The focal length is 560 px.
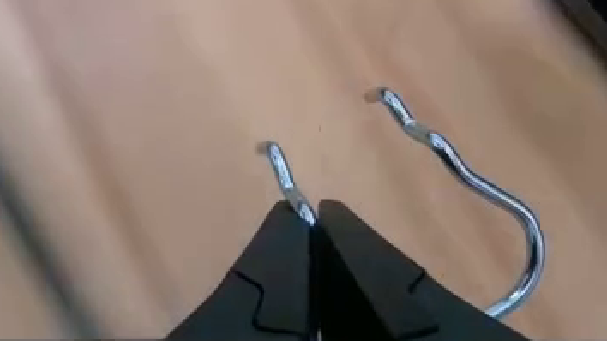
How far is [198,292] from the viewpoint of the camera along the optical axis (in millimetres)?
137

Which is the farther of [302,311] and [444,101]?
[444,101]

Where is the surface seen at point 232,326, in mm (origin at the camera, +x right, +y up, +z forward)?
(-8, -17, 61)

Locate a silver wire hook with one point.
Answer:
(532, 239)

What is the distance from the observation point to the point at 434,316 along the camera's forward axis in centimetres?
6.5

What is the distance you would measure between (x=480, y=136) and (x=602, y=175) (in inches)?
1.30

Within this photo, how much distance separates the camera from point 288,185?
14.1cm

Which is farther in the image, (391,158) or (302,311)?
(391,158)

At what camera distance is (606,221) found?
148 mm

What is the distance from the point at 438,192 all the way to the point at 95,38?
4.12 inches

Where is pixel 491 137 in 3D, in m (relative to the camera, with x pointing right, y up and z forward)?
(0.050, 0.009, 0.153)

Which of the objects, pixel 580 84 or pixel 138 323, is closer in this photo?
pixel 138 323

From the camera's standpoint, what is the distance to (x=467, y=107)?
15.5cm

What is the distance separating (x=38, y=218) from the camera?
139mm

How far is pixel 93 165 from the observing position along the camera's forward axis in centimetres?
14.4

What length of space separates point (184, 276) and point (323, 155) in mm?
47

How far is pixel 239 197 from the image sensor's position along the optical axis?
14.4 cm

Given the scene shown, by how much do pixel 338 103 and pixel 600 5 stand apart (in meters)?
0.073
